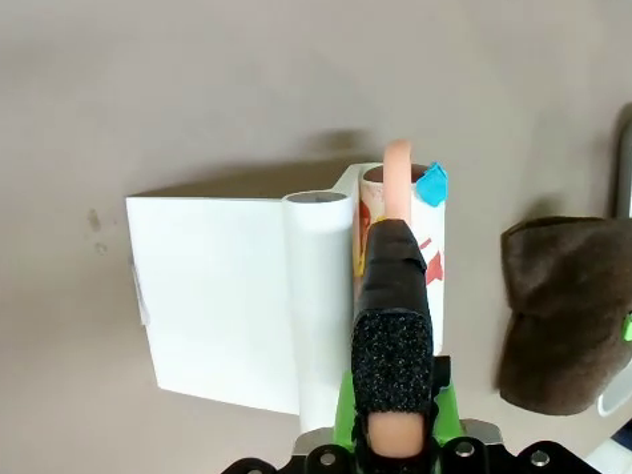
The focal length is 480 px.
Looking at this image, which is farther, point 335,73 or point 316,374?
point 335,73

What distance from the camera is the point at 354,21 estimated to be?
0.254m

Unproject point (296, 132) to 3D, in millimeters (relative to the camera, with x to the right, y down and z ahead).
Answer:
(-11, -55, 253)

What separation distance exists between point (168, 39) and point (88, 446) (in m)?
0.219

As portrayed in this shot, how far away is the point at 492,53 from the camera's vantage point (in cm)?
30.6

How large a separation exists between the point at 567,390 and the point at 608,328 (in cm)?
6.5

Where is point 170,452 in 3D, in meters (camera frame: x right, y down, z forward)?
(-0.087, 0.126, 0.258)

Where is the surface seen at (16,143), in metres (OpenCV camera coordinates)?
(-0.137, -0.042, 0.189)

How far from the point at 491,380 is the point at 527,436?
0.410 feet

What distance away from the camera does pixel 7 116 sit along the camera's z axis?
18.4 cm

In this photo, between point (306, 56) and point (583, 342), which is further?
point (583, 342)

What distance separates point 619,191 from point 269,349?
15.55 inches

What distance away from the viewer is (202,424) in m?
0.264

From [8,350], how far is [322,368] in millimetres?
159

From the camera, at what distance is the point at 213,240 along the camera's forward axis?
206 mm

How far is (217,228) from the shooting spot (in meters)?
0.204

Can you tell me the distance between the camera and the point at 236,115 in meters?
0.236

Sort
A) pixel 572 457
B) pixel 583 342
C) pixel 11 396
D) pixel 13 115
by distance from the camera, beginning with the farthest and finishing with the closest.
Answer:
pixel 583 342 > pixel 11 396 > pixel 13 115 > pixel 572 457

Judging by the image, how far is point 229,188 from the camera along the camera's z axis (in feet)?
0.798

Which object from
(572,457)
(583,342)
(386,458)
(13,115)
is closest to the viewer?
(572,457)

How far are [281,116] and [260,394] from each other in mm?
140

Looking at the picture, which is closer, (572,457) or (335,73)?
(572,457)

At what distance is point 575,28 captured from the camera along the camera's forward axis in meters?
0.346
